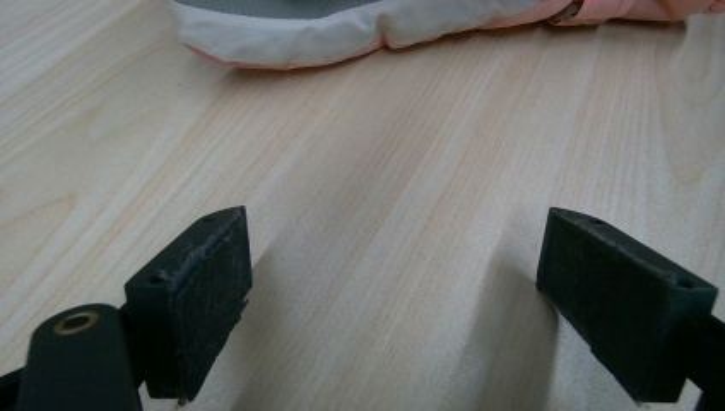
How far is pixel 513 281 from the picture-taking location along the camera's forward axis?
0.341 ft

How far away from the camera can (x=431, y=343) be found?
0.315ft

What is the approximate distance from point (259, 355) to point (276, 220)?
0.038 metres

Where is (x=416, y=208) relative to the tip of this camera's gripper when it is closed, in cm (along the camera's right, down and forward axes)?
(0.6, -0.6, 0.2)

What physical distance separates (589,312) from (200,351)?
7.3cm

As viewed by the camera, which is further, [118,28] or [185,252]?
[118,28]

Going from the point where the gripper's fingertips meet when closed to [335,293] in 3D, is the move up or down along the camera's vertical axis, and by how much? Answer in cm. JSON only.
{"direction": "down", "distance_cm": 1.8}

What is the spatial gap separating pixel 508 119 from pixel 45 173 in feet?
0.516

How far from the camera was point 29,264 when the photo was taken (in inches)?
4.15

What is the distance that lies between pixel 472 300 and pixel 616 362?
0.129ft

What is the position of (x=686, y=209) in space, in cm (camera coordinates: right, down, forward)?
(10.2, 0.2, 11.5)

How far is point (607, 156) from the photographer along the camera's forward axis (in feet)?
0.408

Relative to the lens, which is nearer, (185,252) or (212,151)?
(185,252)

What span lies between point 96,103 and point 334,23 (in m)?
0.091

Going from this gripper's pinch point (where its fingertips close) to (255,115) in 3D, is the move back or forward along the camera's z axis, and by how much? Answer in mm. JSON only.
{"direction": "forward", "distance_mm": 19}

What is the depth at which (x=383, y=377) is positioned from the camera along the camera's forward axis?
0.303 feet

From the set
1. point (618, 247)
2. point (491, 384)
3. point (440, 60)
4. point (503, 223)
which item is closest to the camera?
point (618, 247)

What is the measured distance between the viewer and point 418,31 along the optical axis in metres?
0.142

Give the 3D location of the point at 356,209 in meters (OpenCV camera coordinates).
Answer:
(-0.001, 0.002, 0.114)

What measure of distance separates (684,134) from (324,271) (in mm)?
134

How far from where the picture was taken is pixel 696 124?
0.430 feet

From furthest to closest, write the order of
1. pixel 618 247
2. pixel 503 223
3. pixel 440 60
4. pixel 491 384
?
pixel 440 60
pixel 503 223
pixel 491 384
pixel 618 247

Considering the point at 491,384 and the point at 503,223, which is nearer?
the point at 491,384

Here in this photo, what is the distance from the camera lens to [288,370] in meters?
0.093

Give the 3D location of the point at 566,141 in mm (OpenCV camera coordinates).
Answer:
(71, -22, 127)

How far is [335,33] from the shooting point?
13.2cm

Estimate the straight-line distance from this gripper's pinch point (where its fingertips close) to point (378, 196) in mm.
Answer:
11
